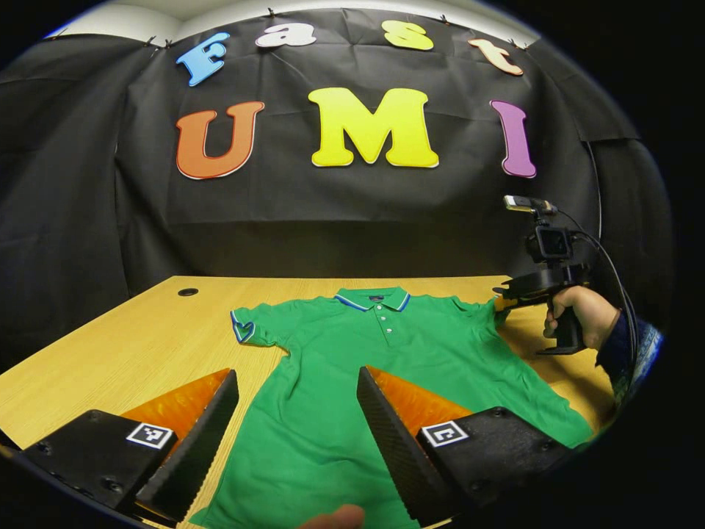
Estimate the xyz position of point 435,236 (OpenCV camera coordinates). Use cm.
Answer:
(23.7, -8.9, 63.6)

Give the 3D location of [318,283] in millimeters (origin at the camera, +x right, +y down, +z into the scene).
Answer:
(-89, 58, 611)

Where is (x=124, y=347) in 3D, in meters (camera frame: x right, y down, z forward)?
(-0.369, 0.161, 0.229)

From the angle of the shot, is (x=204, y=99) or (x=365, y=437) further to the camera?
(x=204, y=99)

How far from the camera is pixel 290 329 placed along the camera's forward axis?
0.37 metres

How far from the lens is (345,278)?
0.66 m

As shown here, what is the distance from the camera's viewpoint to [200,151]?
20.28 inches

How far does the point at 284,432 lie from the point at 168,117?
96.6 centimetres

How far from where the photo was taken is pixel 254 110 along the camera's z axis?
508 mm

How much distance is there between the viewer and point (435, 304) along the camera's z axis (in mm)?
490

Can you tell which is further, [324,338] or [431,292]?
[431,292]

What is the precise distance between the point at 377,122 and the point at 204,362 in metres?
0.73

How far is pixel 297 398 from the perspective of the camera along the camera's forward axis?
23.0 centimetres

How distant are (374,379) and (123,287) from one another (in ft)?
3.04

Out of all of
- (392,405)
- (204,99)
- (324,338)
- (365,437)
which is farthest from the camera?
(204,99)

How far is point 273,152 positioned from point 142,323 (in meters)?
0.58

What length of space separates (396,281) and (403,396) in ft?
1.80

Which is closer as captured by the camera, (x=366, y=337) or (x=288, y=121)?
(x=366, y=337)

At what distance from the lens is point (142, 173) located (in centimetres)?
47.3

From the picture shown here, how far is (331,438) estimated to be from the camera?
0.585 ft

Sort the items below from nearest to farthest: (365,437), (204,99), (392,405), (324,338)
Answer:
1. (392,405)
2. (365,437)
3. (324,338)
4. (204,99)

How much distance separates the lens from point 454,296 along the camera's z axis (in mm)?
525

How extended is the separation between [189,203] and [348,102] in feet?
1.89
